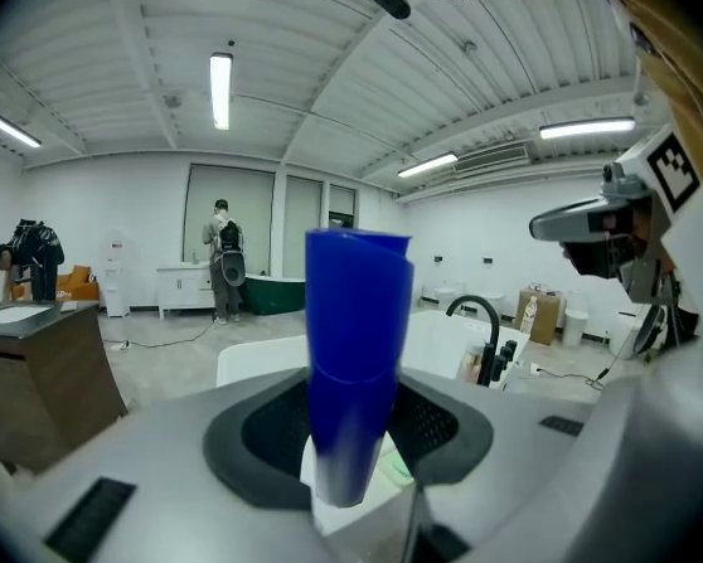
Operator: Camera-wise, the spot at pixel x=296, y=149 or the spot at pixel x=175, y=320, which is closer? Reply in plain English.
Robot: The spot at pixel x=175, y=320, I think.
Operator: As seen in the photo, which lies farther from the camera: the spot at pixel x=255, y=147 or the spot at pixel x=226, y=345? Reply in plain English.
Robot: The spot at pixel x=255, y=147, I'd say.
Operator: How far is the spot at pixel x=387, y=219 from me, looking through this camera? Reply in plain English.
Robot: About 4.48 m from the camera.
